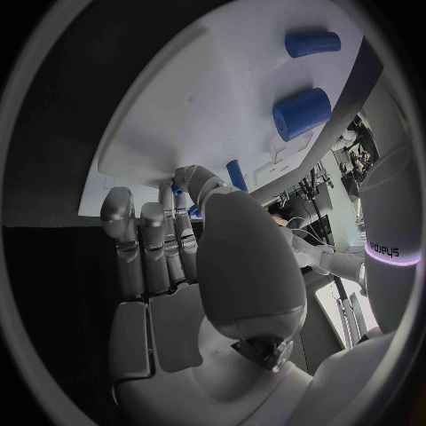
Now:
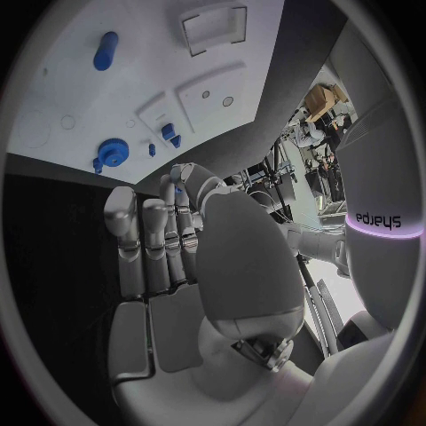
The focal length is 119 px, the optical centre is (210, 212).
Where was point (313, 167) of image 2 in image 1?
[348, 171]
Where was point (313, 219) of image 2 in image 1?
[352, 225]
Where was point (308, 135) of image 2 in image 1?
[341, 137]
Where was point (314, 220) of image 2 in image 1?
[353, 226]
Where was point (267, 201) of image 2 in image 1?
[304, 213]
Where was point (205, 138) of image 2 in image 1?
[262, 185]
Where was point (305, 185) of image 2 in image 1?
[342, 189]
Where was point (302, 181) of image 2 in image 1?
[338, 186]
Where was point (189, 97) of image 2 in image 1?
[262, 173]
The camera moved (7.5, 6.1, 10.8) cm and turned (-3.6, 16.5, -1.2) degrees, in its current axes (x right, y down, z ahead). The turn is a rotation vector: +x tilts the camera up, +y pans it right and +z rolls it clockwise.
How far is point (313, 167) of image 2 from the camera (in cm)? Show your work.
Same point in image 1: (348, 171)
Lens distortion: too large to triangulate
Depth by eye ≈ 244.5 cm
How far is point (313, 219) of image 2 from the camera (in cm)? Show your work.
Same point in image 1: (352, 225)
Lens distortion: too large to triangulate
Depth by eye ≈ 273.1 cm
